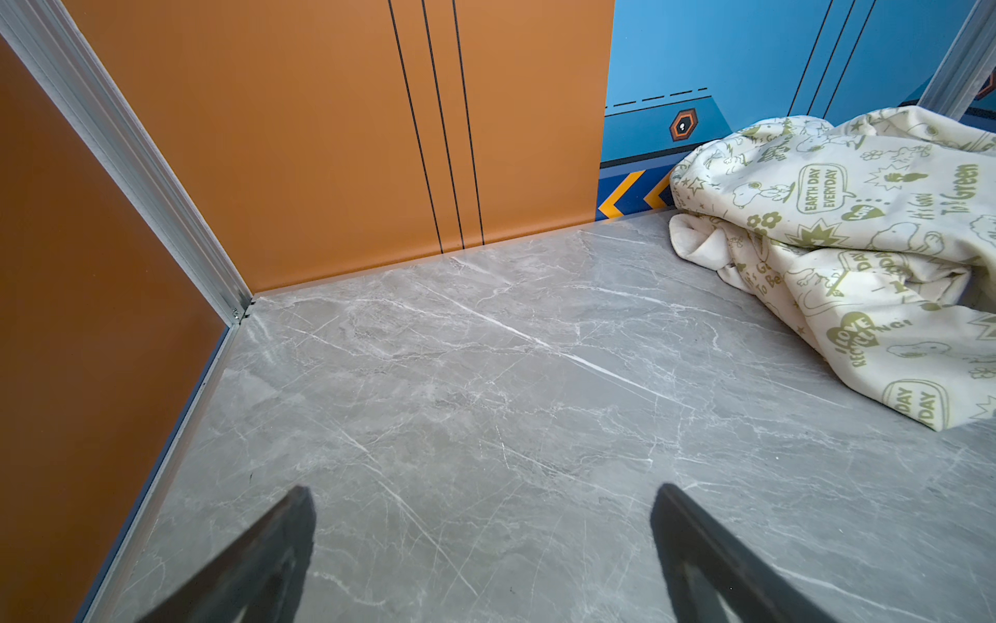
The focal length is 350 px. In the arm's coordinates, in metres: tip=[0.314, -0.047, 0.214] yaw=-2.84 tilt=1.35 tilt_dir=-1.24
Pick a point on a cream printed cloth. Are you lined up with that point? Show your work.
Cream printed cloth: pixel (842, 221)
Where the gripper would land if it went straight down: below the image
Offset right in the image ≈ 0.324 m
Offset up in the image ≈ 0.251 m
Image right, in the arm's axes = (cos(yaw), sin(yaw)) = (cos(-2.84), sin(-2.84)) = (-0.955, -0.297)
Image up, in the arm's axes = (-sin(yaw), cos(yaw)) = (0.297, -0.955)
Move = offset right × image right + offset up × image up = 0.324 × (-0.955, -0.297) + 0.251 × (0.297, -0.955) = (-0.235, -0.336) m
New position = tip + move = (0.314, -0.047) + (-0.235, -0.336) = (0.079, -0.383) m
Distance to move = √((-0.235)² + (-0.336)²) = 0.410 m
Lined up (within 0.02 m)? 0.410 ≥ 0.02, so no
